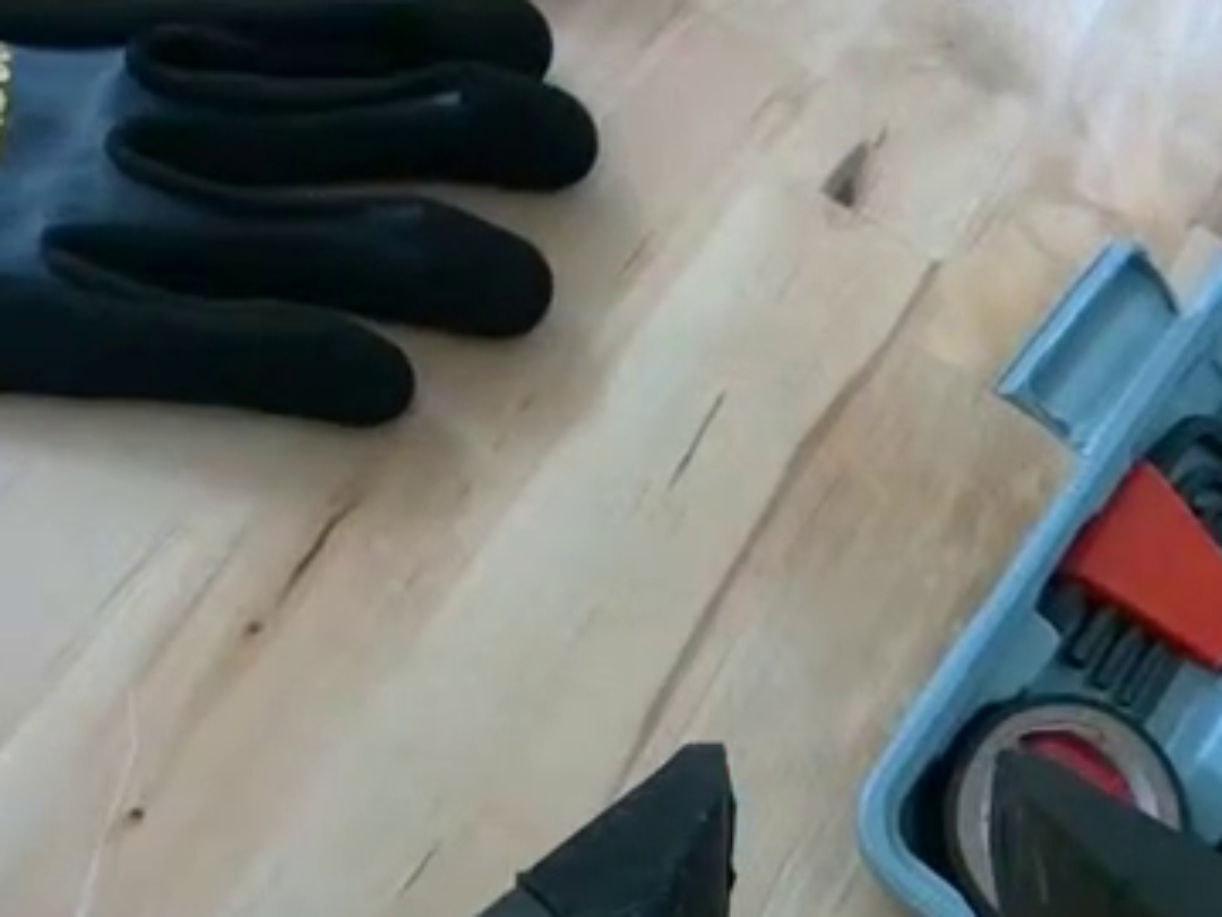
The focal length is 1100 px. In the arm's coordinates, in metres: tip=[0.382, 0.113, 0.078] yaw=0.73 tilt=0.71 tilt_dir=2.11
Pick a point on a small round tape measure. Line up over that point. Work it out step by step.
Small round tape measure: at (1064, 728)
Where the gripper would land: (741, 878)
Gap right in the picture: about 0.053 m
Gap up in the picture: about 0.023 m
Picture right, in the arm's axes = (cos(yaw), sin(yaw)) = (cos(0.73), sin(0.73)) = (0.745, 0.667)
Picture up, in the arm's axes = (-sin(yaw), cos(yaw)) = (-0.667, 0.745)
Move = gap right * picture right + gap up * picture up = 0.053 * (0.745, 0.667) + 0.023 * (-0.667, 0.745) = (0.024, 0.052) m
Target = tip + move = (0.382, 0.113) + (0.024, 0.052) = (0.406, 0.165) m
Length of the move = sqrt(0.024^2 + 0.052^2) = 0.057 m
Lined up already (within 0.02 m)? 0.057 >= 0.02, so no
